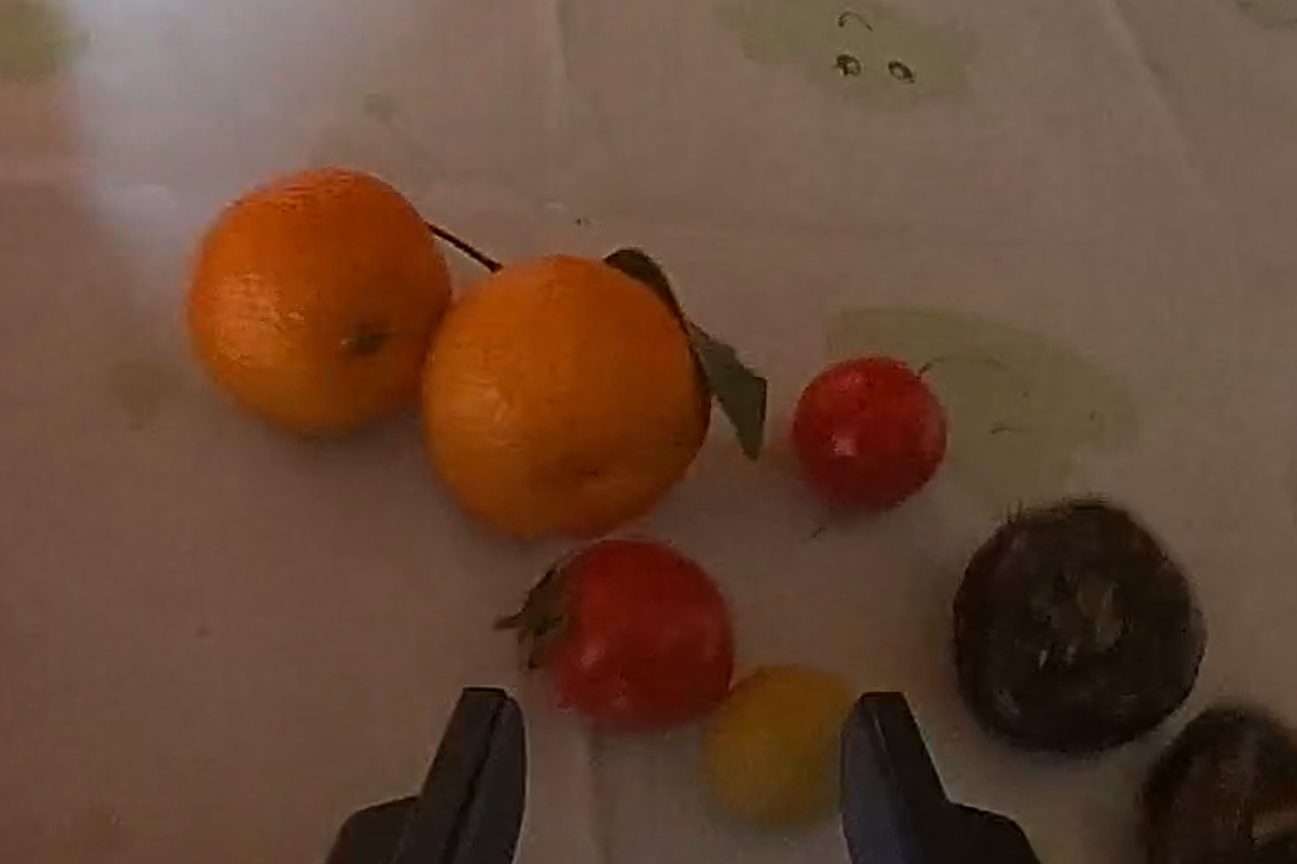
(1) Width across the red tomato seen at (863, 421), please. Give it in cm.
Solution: Maybe 2.5 centimeters.
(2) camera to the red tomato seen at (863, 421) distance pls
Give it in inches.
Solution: 6.6 inches from the camera.
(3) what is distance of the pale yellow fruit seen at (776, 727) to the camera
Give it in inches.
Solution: 5.5 inches, roughly.
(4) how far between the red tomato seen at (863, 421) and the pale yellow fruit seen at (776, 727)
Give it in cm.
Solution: About 5.3 centimeters, straight-line.
